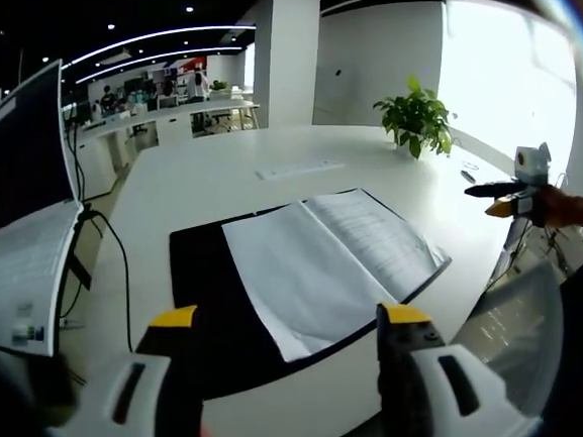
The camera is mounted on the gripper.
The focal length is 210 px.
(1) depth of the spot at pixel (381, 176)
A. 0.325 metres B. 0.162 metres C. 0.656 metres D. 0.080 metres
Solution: C.
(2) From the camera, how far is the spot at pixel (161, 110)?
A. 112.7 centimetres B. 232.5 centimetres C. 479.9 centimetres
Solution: B.
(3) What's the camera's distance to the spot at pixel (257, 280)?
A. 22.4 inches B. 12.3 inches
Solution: B.
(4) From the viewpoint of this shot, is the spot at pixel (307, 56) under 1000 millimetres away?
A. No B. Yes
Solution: A.
